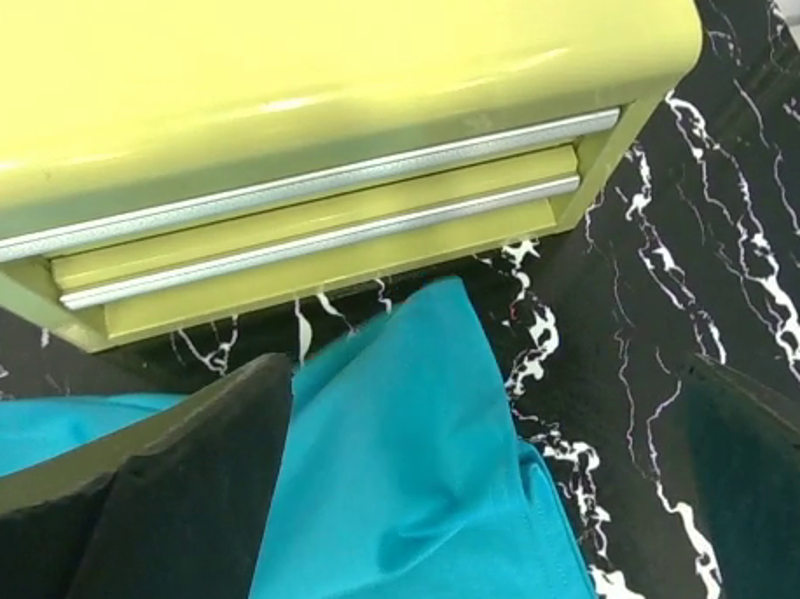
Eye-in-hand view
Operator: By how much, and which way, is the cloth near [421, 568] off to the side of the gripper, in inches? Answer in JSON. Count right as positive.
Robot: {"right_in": -1.3}
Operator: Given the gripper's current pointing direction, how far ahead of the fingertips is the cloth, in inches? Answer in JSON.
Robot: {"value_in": 1.2}
